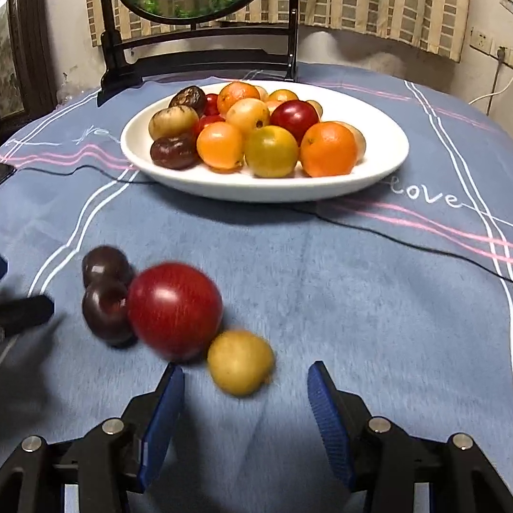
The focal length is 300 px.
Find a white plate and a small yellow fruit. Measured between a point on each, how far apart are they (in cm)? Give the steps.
White plate: at (386, 145), depth ≈ 21.5 cm
Small yellow fruit: at (241, 361), depth ≈ 10.9 cm
Offset in the image plane ≈ 20.0 cm
Depth offset = 21.5 - 10.9 = 10.6 cm
Distance = √(offset in the image plane² + depth offset²) = √(20.0² + 10.6²) = 22.6 cm
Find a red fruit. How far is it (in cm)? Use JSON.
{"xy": [175, 310], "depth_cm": 10.9}
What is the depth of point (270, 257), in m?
0.167
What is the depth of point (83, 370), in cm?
13.0
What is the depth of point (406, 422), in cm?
10.8
